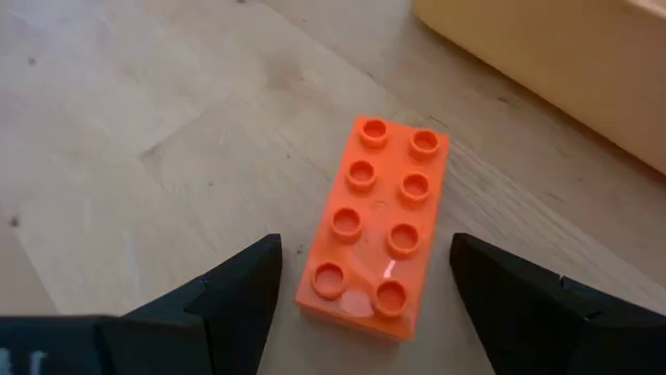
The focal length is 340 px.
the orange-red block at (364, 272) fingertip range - 0.029m
